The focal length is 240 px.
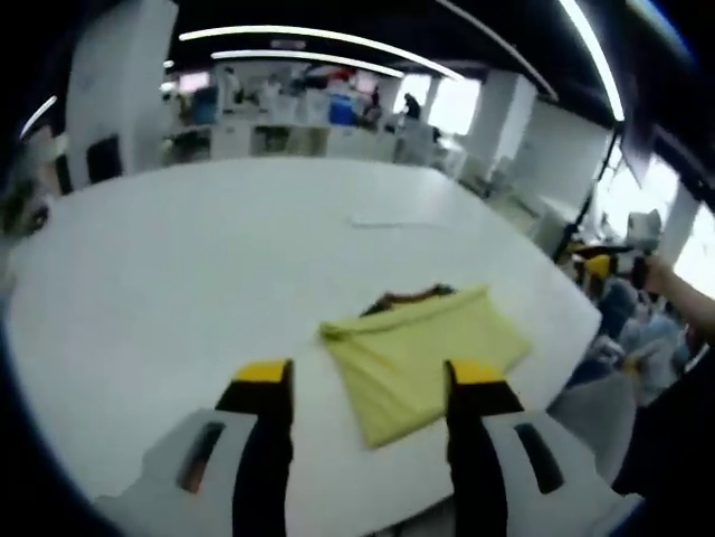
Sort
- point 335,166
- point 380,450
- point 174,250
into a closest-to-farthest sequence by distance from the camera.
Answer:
point 380,450 < point 174,250 < point 335,166

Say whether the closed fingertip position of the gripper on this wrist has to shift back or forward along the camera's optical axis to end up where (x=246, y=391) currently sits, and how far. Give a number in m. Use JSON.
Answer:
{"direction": "back", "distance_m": 0.053}

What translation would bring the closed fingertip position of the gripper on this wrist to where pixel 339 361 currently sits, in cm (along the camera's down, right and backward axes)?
(8.3, -3.5, -17.6)

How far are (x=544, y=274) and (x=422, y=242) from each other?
458mm

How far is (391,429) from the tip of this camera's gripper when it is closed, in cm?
19.3

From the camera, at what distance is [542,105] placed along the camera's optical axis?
3074mm

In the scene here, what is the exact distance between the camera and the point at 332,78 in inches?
187.20

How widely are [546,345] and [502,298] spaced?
6.37 inches

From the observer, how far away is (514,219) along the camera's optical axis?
3.36m

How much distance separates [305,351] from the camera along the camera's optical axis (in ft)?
1.00

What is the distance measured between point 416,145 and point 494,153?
7.731 ft

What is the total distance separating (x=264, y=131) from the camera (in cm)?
393.8

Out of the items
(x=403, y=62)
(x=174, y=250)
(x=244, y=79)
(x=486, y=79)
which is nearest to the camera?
(x=174, y=250)

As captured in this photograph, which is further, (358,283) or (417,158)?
(417,158)

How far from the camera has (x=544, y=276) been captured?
2.031 feet

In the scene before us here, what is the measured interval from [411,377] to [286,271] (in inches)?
11.04

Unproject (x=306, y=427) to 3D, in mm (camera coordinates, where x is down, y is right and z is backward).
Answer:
(193, -70, -224)

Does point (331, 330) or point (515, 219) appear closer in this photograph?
point (331, 330)

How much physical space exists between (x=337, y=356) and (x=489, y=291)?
1.272 ft

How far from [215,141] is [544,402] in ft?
8.44

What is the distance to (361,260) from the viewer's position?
0.49m

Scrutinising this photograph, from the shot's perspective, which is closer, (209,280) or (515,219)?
(209,280)

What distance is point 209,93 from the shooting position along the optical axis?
4.405 ft

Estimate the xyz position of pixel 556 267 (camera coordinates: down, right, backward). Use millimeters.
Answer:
(19, 727, -697)

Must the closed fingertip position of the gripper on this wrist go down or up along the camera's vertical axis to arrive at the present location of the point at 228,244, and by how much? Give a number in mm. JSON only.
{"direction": "up", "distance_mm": 89}

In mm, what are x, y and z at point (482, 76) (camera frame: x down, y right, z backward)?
(-4041, 2502, -3518)

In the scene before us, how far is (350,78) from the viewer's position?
4.84 m
